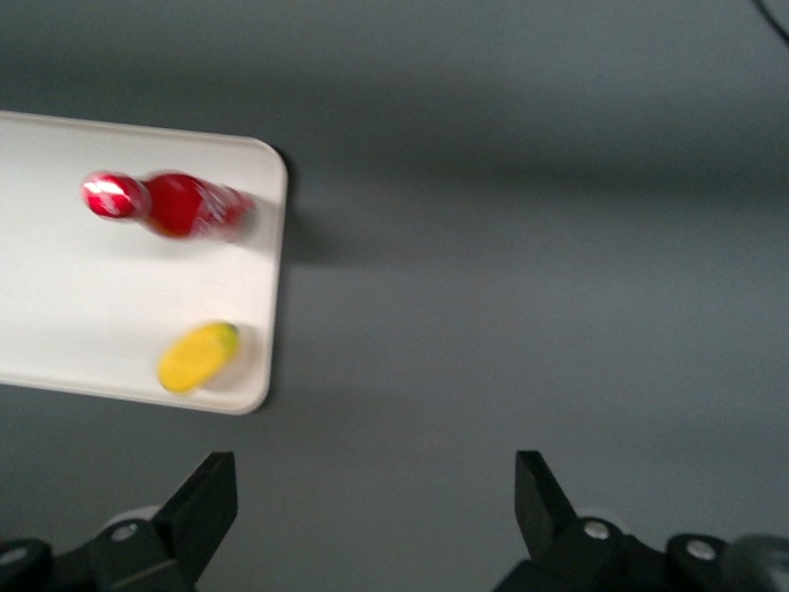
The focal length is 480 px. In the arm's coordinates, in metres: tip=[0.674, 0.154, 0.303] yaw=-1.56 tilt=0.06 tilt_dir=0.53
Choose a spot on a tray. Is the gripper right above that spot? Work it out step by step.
Tray: pixel (74, 296)
Where the gripper would land: (401, 327)
Error right in the picture ≈ -0.326 m
Error up in the picture ≈ 0.037 m
Picture right, in the arm's axes = (cos(yaw), sin(yaw)) = (cos(-1.56), sin(-1.56)) = (0.011, -1.000)
Picture up, in the arm's axes = (-sin(yaw), cos(yaw)) = (1.000, 0.011)
Move = error right × picture right + error up × picture up = -0.326 × (0.011, -1.000) + 0.037 × (1.000, 0.011) = (0.033, 0.326) m
Target = tip + move = (0.674, 0.154) + (0.033, 0.326) = (0.707, 0.480) m
Distance to move = √(0.033² + 0.326²) = 0.328 m
Lined up (within 0.02 m)? 0.328 ≥ 0.02, so no
